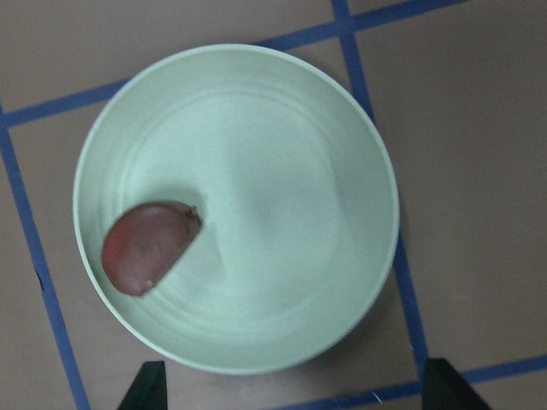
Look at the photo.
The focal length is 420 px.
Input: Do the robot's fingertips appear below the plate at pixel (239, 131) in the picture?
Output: yes
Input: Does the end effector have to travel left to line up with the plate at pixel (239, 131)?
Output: yes
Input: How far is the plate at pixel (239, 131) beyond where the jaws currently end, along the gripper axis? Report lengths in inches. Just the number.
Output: 4.7
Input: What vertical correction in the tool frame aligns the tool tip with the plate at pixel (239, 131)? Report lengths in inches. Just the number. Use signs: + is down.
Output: -4.0
